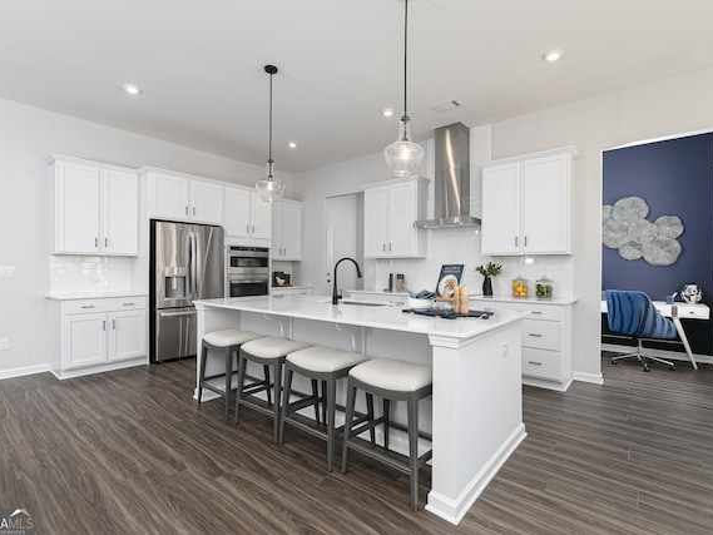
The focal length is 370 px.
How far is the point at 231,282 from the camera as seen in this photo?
218 inches

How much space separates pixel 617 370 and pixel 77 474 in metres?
5.28

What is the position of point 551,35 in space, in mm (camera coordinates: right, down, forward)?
(1538, -1822, 2905)

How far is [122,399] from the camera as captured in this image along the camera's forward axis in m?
3.41

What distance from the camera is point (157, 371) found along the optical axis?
4.35 meters

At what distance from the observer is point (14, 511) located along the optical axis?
6.02ft

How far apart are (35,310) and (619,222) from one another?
770 cm

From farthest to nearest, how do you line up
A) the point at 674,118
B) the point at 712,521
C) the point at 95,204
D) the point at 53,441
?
the point at 95,204 → the point at 674,118 → the point at 53,441 → the point at 712,521

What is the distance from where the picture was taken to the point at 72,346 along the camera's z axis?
13.3 ft

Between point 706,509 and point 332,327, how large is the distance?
90.7 inches

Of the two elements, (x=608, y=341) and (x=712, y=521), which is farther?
(x=608, y=341)

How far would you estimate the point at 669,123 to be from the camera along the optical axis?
3580mm

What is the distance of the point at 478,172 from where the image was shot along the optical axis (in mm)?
4776

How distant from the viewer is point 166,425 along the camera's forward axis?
283cm

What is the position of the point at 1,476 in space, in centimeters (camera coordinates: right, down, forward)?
(-204, 120, 212)

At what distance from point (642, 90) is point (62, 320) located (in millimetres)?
6504

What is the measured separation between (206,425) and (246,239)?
342cm

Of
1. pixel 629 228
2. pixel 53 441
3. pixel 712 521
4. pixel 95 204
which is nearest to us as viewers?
pixel 712 521

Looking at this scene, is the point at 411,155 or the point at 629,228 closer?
the point at 411,155

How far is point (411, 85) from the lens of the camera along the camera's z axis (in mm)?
3698

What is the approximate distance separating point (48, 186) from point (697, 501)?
6.31m

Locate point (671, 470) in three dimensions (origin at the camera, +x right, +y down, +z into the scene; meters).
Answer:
(1.88, 1.21, 2.21)

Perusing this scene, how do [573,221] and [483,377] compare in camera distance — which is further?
[573,221]
